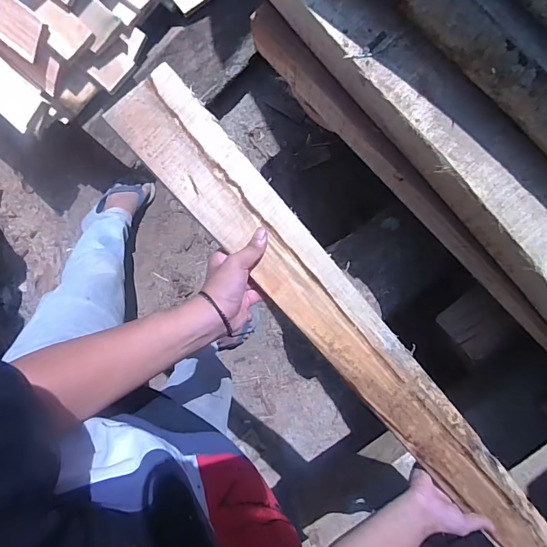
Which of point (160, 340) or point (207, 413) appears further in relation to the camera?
point (207, 413)

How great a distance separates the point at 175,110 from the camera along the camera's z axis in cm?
43.5

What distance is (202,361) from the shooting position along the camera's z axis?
92.6 centimetres

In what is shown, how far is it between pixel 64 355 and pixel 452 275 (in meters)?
0.795

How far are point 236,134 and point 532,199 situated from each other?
88.2 cm

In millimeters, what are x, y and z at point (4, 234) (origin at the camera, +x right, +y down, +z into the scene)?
(-829, -119, 1205)

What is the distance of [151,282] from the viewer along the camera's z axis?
1.305 metres

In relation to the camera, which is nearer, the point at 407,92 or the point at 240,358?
the point at 407,92

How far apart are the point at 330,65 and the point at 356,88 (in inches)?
2.48

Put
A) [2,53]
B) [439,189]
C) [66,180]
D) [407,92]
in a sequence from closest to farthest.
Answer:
1. [407,92]
2. [439,189]
3. [2,53]
4. [66,180]

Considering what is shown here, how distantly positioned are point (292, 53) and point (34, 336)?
1.998 ft

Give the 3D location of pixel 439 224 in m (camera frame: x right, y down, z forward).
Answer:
(0.295, -0.088, 0.738)

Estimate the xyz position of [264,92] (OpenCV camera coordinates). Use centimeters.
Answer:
(-2.9, -55.2, 123.1)

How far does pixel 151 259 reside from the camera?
129.5 cm

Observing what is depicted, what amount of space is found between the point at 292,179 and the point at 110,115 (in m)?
0.914

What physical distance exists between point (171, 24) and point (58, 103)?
342 millimetres

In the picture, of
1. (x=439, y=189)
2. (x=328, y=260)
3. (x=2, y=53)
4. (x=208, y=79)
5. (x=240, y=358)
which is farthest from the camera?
(x=240, y=358)

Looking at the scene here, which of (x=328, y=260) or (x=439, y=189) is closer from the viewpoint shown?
(x=328, y=260)

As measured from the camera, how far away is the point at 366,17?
586mm

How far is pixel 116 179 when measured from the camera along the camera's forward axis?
121.7 cm

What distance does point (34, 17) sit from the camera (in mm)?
830

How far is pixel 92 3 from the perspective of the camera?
87.7cm

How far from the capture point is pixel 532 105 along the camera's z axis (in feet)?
1.732
